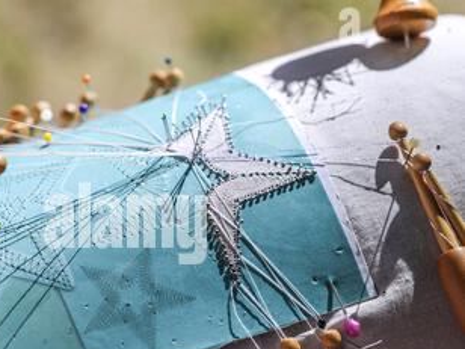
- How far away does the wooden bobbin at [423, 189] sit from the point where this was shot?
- 48.5 cm
